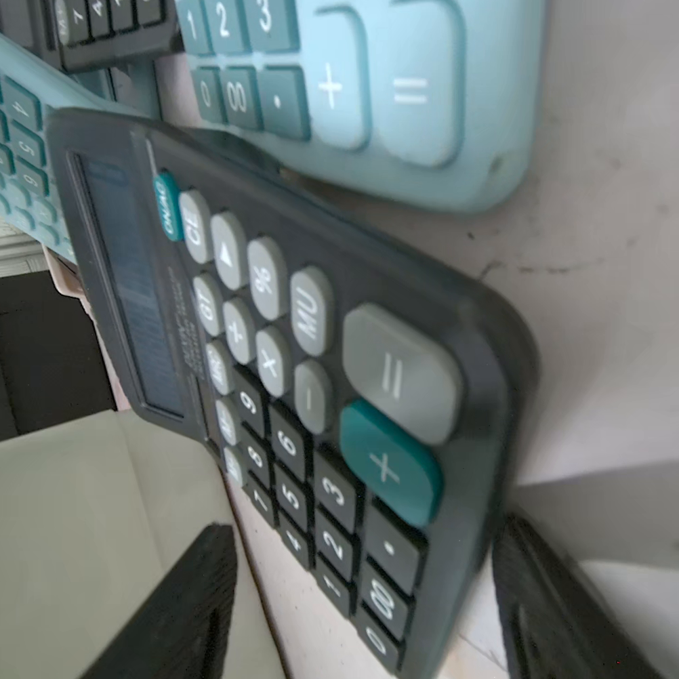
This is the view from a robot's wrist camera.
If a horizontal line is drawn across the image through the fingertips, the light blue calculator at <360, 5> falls above it.
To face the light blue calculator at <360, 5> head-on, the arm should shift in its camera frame up.
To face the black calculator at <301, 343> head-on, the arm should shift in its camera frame up.
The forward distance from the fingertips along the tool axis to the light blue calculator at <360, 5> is 1 in.
